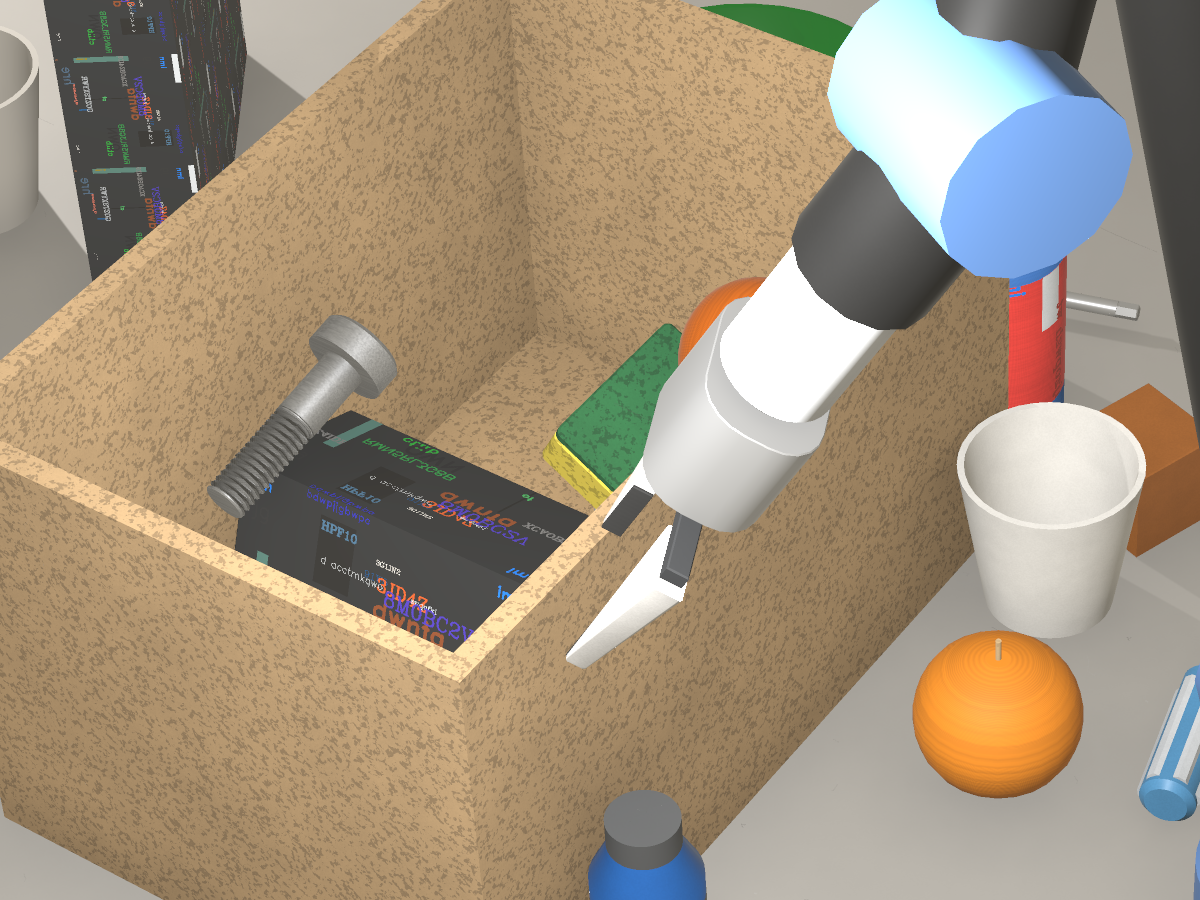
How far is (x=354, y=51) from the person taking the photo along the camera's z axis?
2.222 metres

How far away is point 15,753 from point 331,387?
0.659ft

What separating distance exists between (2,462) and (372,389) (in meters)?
0.218

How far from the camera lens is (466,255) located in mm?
1967

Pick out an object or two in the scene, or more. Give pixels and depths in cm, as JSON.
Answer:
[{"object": "bolt", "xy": [306, 409], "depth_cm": 182.9}]

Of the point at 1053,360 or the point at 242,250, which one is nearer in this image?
the point at 242,250

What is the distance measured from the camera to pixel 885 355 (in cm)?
177.4

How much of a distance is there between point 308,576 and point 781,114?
0.919 ft

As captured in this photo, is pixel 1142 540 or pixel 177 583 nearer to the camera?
pixel 177 583

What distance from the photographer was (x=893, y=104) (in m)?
1.267

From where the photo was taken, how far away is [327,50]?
222.4 centimetres

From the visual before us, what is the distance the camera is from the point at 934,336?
1.807 metres

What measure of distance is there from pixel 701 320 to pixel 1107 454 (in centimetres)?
18.7

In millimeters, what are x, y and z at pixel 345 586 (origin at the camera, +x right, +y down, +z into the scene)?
(-107, 57, 1832)

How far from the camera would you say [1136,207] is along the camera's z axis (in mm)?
2096

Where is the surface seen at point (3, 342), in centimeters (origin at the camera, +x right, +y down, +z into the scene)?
(-28.2, -5.1, 206.8)

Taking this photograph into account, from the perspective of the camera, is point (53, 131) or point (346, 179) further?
point (53, 131)

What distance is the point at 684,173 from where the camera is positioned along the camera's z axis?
1918mm
